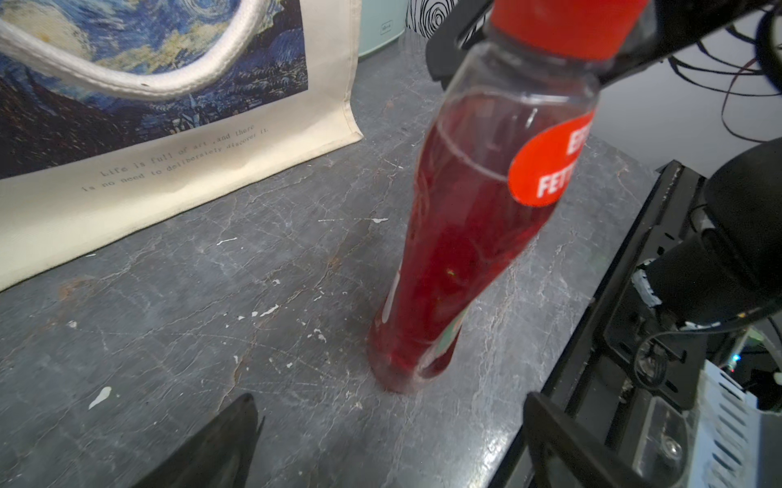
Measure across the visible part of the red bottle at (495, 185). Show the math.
True span: about 3.9 cm
Endpoints: (421, 153), (553, 210)
Span in the image = sqrt((553 - 421)^2 + (210 - 153)^2) = 144 px
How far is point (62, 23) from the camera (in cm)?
13.4
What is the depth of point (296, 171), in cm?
29.1
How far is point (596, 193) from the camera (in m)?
0.356
